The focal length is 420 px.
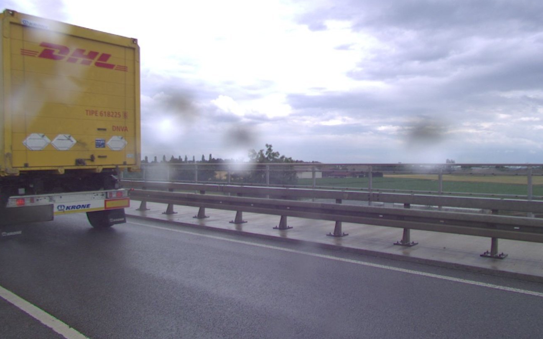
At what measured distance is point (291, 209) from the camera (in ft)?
26.8

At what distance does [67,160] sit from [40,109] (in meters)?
0.79

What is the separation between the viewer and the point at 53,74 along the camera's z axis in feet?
18.2

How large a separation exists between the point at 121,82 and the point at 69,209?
199cm

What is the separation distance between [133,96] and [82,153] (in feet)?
3.96

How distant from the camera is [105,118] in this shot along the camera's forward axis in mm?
6168

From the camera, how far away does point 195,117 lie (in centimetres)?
747

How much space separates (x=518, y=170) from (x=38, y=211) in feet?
29.0

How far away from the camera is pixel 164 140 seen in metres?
7.07

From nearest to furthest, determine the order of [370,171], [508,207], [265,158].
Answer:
1. [508,207]
2. [370,171]
3. [265,158]

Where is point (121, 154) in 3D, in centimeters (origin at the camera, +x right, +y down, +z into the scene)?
(-229, -23, 640)

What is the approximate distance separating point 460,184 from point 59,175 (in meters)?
8.05

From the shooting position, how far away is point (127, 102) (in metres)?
6.46

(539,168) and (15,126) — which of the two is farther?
(539,168)

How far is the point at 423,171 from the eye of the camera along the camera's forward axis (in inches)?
392

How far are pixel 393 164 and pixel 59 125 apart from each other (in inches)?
300

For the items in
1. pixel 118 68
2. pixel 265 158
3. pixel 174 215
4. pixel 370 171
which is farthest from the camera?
pixel 265 158

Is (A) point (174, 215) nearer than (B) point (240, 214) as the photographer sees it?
Yes

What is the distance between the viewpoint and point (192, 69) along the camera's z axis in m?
7.44

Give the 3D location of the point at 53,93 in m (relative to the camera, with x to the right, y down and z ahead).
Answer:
(-2.93, -0.99, 5.58)

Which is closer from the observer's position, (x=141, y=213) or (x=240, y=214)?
(x=141, y=213)

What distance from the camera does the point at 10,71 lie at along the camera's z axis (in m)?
6.63

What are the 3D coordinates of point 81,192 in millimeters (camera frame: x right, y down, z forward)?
(-2847, 333, 6277)
